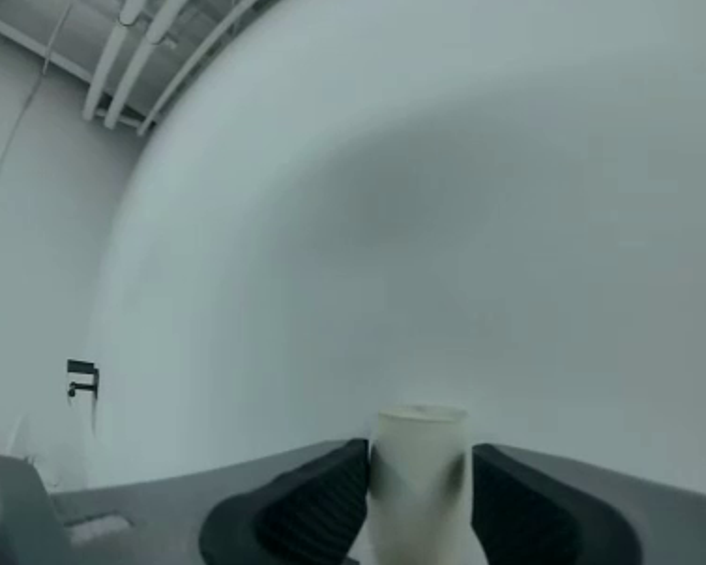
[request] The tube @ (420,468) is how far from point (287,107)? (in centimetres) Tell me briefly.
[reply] Somewhere around 37.4 cm.
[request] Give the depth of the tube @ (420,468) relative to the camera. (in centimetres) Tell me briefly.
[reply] 8.8 cm from the camera.
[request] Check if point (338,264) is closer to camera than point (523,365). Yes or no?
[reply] no
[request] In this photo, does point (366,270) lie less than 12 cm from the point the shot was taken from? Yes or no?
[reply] no
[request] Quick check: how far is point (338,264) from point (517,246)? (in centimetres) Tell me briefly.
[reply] Best guess: 10.6 cm.
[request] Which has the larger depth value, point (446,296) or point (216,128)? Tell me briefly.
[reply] My answer is point (216,128).
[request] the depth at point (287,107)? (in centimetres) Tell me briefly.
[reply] 31.8 cm from the camera.
